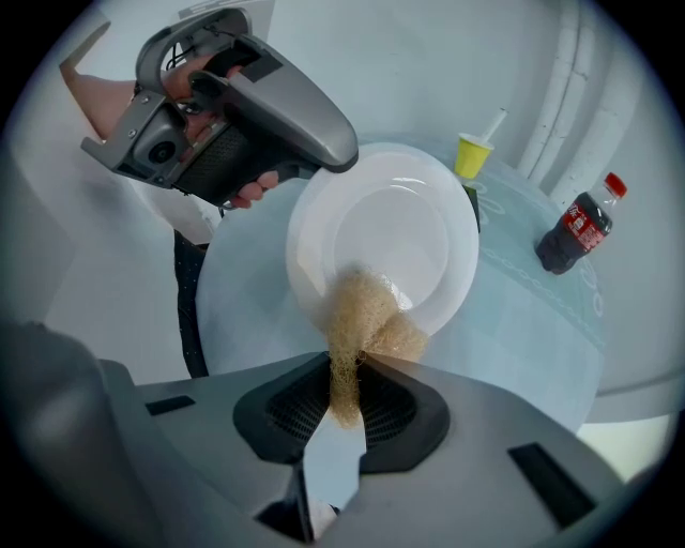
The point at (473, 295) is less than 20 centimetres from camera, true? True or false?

True.

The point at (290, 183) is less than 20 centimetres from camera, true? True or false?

False.

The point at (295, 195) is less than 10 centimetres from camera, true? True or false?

False.

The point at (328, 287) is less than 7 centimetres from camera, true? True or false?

False.

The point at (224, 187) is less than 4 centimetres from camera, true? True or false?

False.

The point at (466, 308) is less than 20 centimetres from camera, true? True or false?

True.

